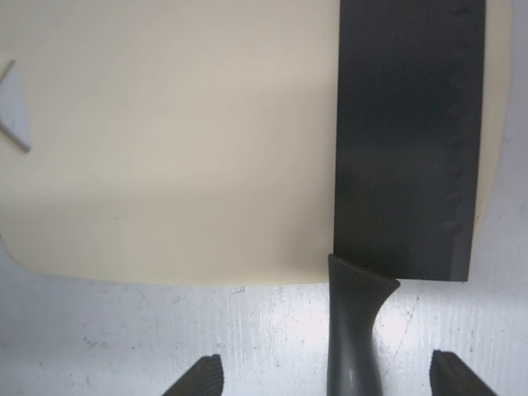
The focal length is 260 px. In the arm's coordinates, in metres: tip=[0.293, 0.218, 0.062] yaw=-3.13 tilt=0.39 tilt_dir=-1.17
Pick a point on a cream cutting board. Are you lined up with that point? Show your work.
Cream cutting board: at (172, 180)
Where the gripper would land: (314, 299)
Offset right in the image ≈ -0.079 m
Offset up in the image ≈ 0.059 m
Image right, in the arm's axes = (cos(yaw), sin(yaw)) = (cos(-3.13), sin(-3.13)) = (-1.000, -0.012)
Image up, in the arm's axes = (-sin(yaw), cos(yaw)) = (0.012, -1.000)
Move = offset right · image right + offset up · image up = -0.079 · (-1.000, -0.012) + 0.059 · (0.012, -1.000) = (0.080, -0.058) m
Goal = tip + move = (0.293, 0.218) + (0.080, -0.058) = (0.373, 0.160) m
Distance to move = √(0.080² + (-0.058)²) = 0.099 m
Lined up (within 0.02 m)? 0.099 ≥ 0.02, so no
